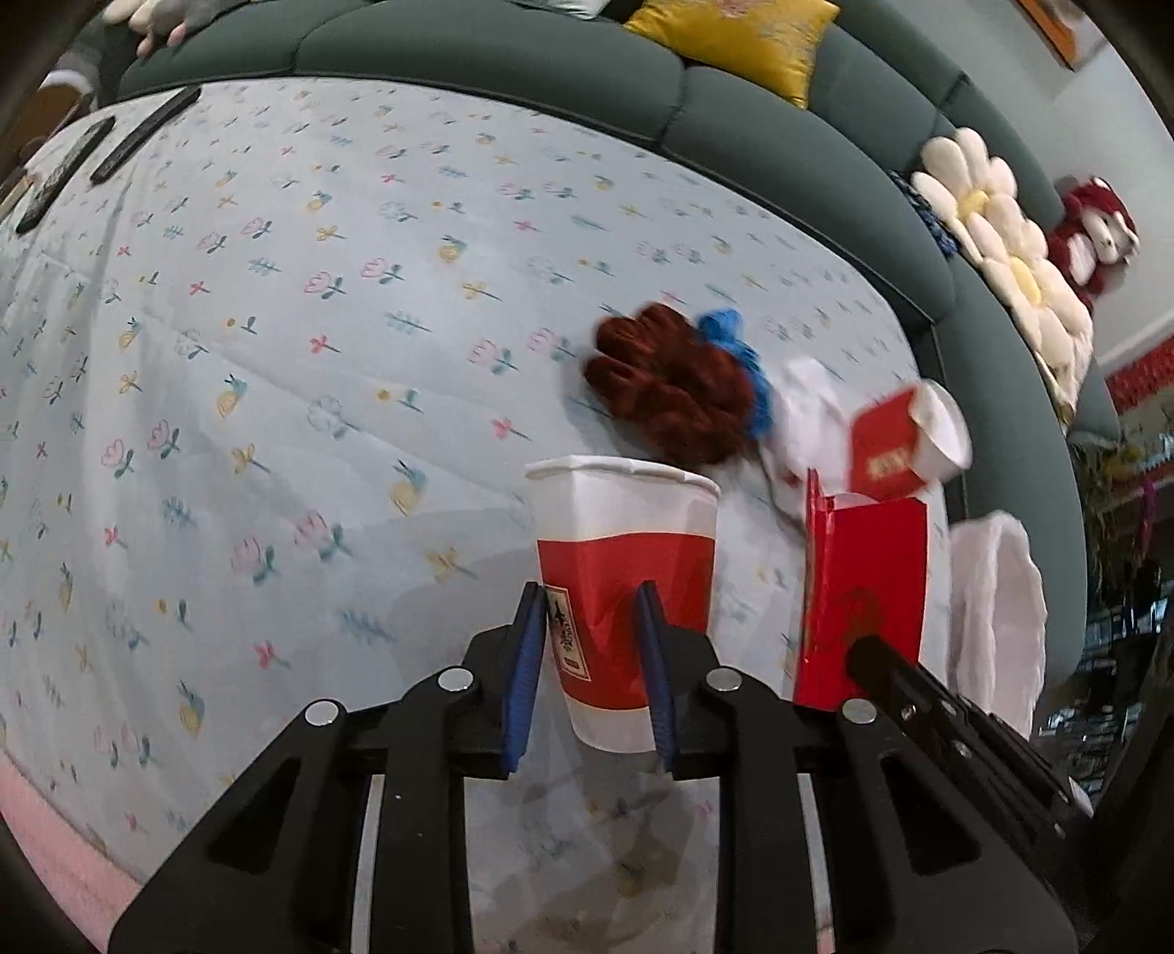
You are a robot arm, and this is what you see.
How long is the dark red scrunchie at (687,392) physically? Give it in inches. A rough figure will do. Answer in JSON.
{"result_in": 3}
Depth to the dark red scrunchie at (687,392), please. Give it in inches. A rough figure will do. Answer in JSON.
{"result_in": 8}
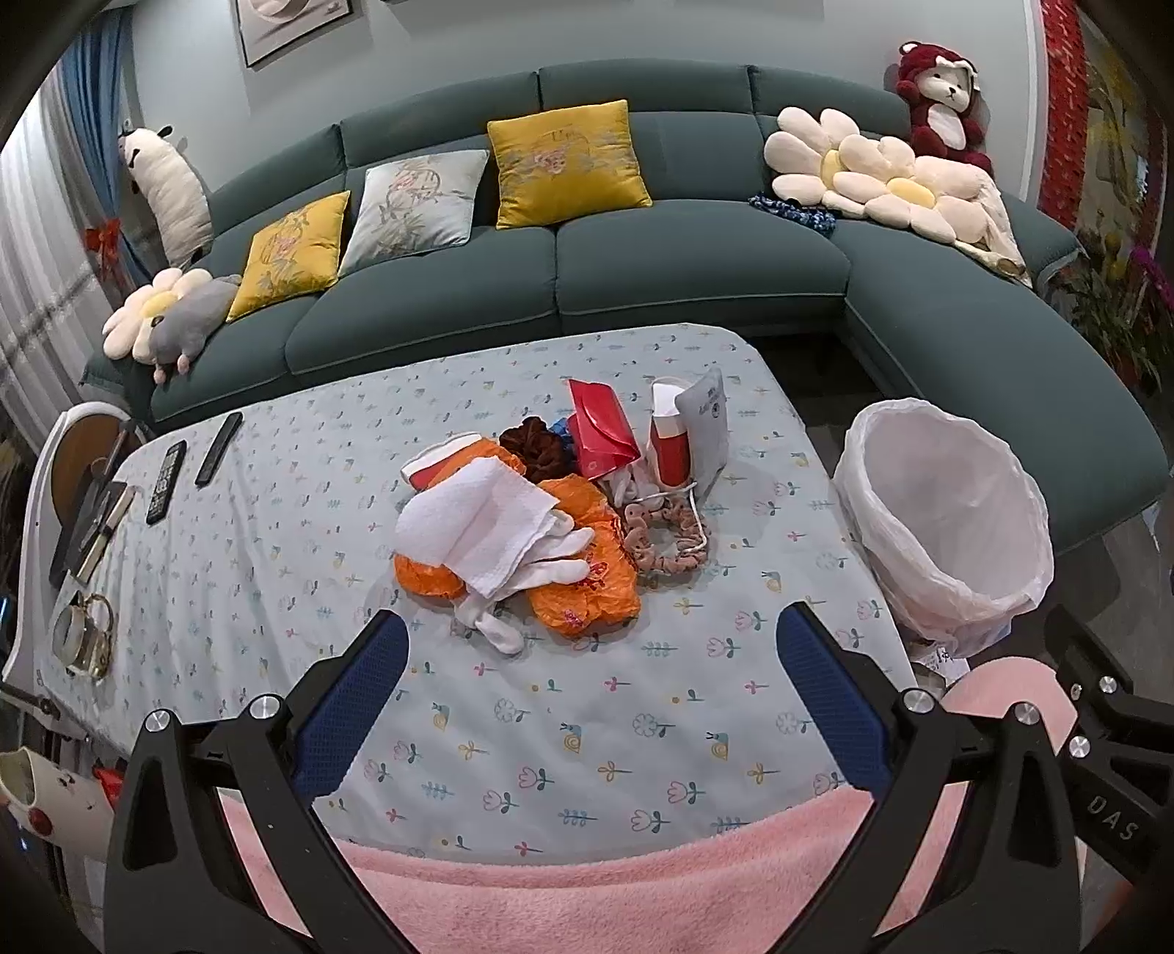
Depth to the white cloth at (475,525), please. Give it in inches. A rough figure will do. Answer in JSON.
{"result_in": 13}
